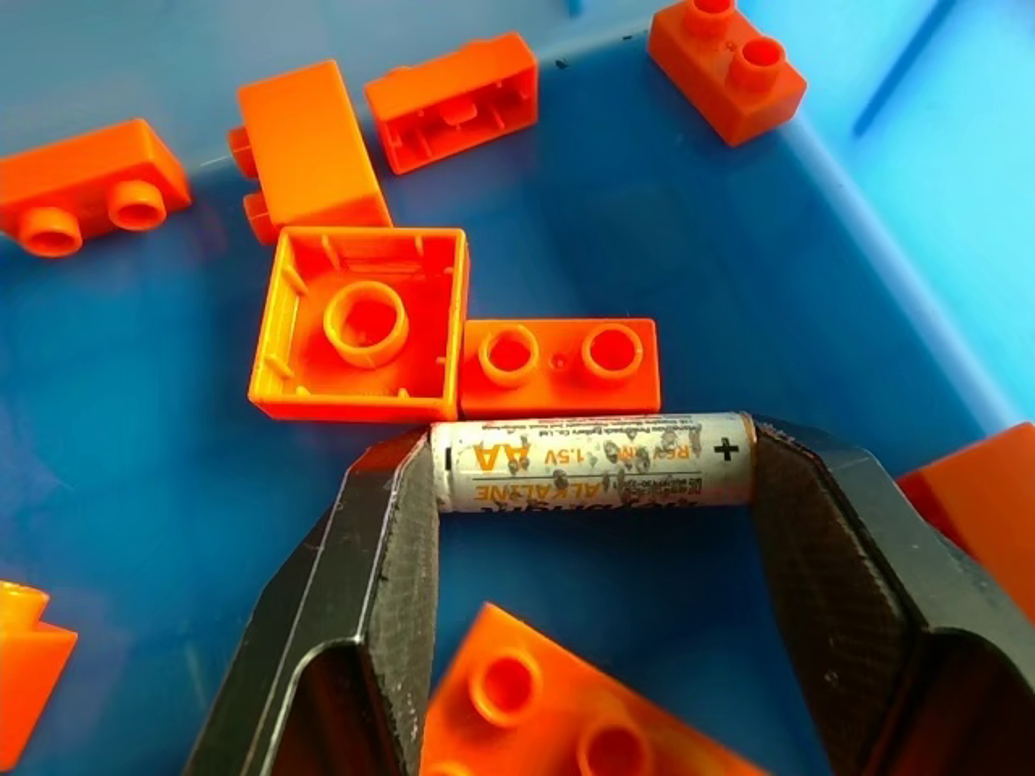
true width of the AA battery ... 1.3 cm
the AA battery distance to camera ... 9.5 cm
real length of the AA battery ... 4.7 cm
